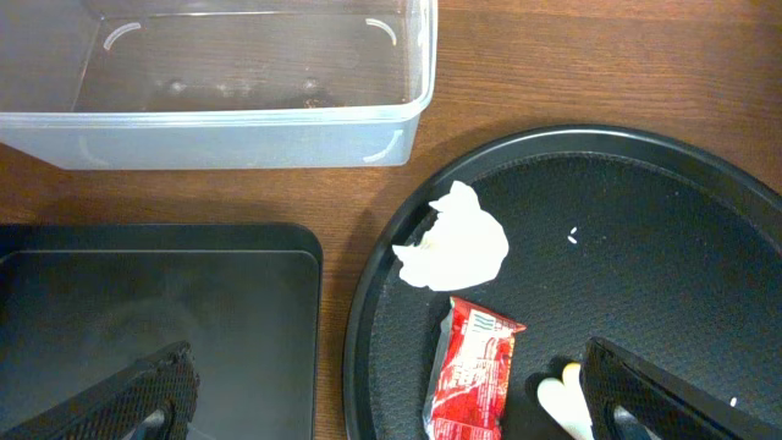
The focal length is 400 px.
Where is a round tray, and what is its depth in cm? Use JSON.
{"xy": [664, 285], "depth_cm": 29.2}
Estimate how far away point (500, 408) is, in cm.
26.0
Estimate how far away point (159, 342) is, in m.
0.282
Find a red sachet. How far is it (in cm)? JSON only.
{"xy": [471, 368], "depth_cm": 26.2}
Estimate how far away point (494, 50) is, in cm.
36.5
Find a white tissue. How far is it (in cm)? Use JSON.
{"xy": [455, 262], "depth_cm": 26.0}
